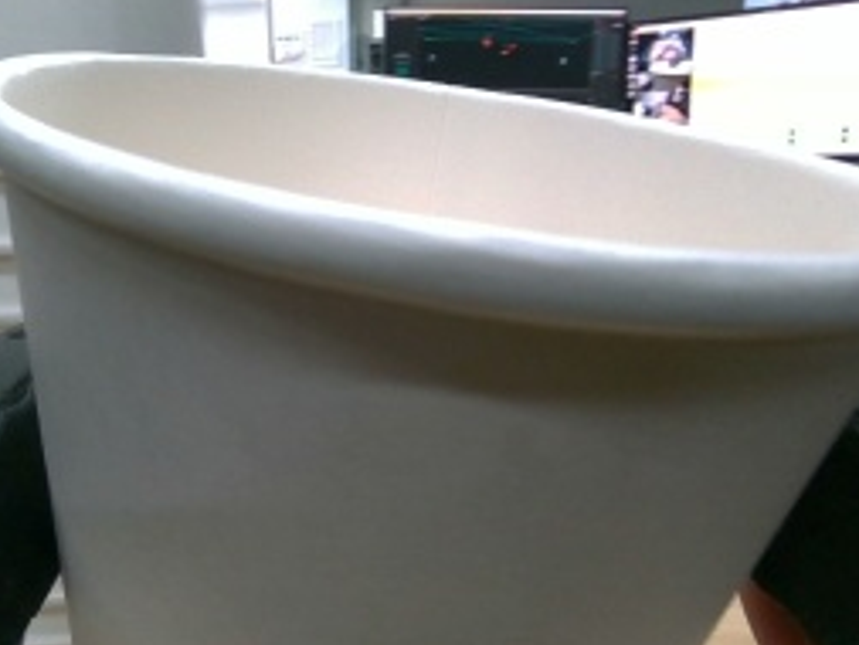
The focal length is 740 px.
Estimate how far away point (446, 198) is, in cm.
12.7
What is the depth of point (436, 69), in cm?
181.0
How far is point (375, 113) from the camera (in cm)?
12.2
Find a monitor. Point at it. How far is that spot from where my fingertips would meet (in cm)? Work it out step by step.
Where the fingertips would meet: at (385, 351), depth ~ 11.2 cm
Monitor: at (538, 52), depth ~ 181.2 cm
Ahead = object depth - fingertip depth = 181.2 - 11.2 = 170.0 cm
Right of the fingertips ~ 51.2 cm
Down from the fingertips ~ -63.6 cm
Total distance = sqrt(ahead**2 + right**2 + down**2) = sqrt(170.0**2 + 51.2**2 + (-63.6)**2) = 188.6 cm
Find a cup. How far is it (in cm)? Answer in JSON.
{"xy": [463, 334], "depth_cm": 4.2}
